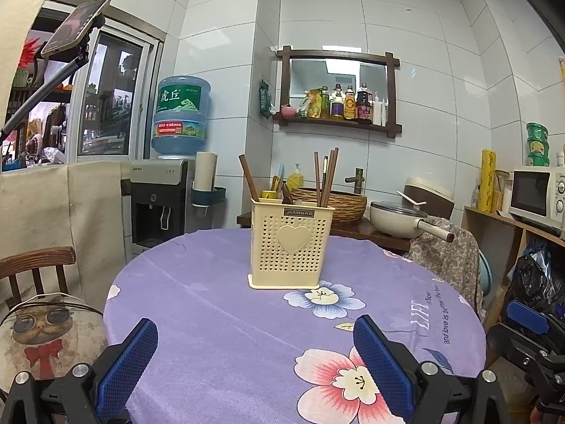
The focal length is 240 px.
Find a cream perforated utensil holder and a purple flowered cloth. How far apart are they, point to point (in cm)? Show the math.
Cream perforated utensil holder: pixel (291, 236), depth ≈ 40.8 cm
Purple flowered cloth: pixel (255, 396), depth ≈ 20.9 cm
Difference in the image plane ≈ 17.5 cm
Depth difference = 40.8 − 20.9 = 19.9 cm
Straight-line distance = √(difference in the image plane² + depth difference²) = √(17.5² + 19.9²) = 26.5 cm
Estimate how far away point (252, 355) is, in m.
0.267
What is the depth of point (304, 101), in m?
1.217
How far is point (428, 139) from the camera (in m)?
1.080
